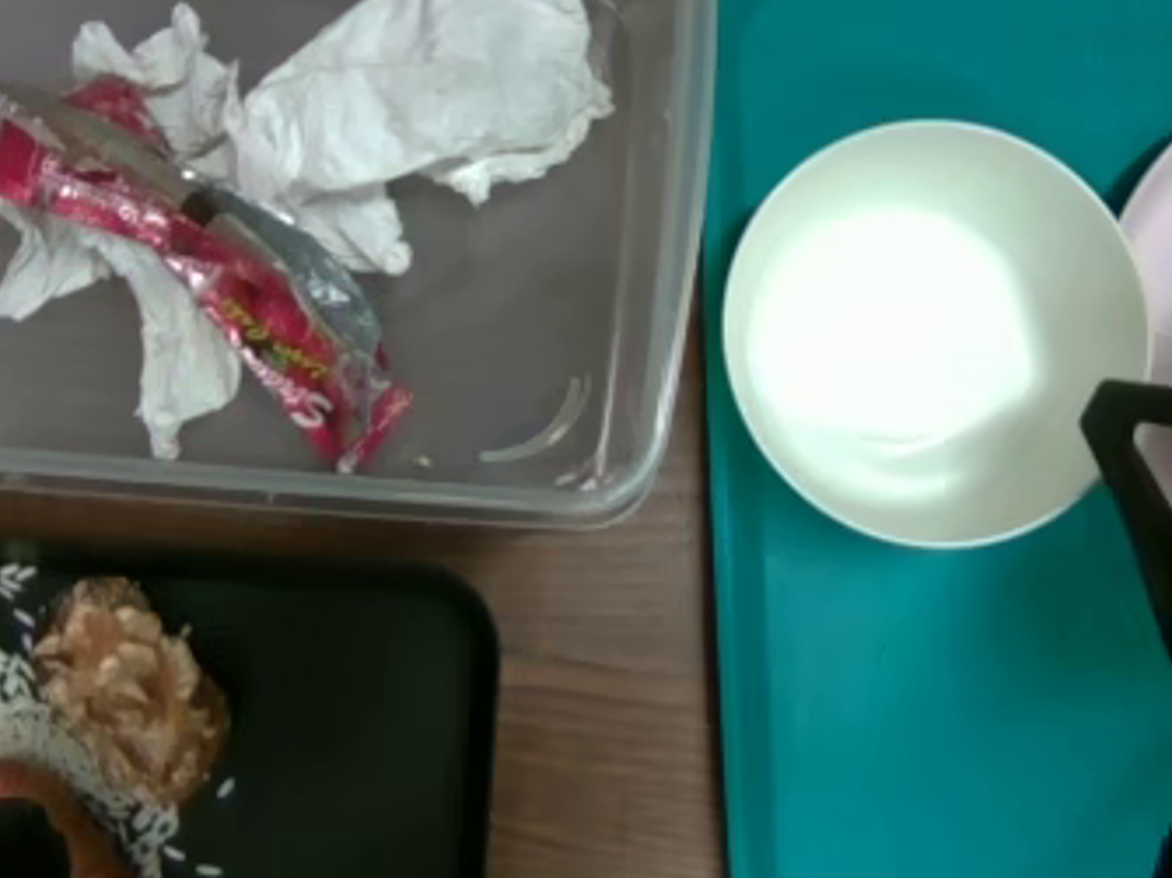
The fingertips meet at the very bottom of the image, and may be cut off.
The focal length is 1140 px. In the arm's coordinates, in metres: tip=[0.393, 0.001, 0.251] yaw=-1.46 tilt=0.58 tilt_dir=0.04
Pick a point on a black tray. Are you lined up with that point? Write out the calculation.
Black tray: at (348, 648)
Spot straight below the gripper: (567, 677)
Error right in the image ≈ -0.067 m
Error up in the image ≈ 0.007 m
Image right, in the arm's axes = (cos(yaw), sin(yaw)) = (cos(-1.46), sin(-1.46)) = (0.111, -0.994)
Image up, in the arm's axes = (-sin(yaw), cos(yaw)) = (0.994, 0.111)
Move = error right × image right + error up × image up = -0.067 × (0.111, -0.994) + 0.007 × (0.994, 0.111) = (0.000, 0.067) m
New position = tip + move = (0.393, 0.001) + (0.000, 0.067) = (0.393, 0.068) m
Distance to move = √(0.000² + 0.067²) = 0.067 m
Lined up (within 0.02 m)? 0.067 ≥ 0.02, so no
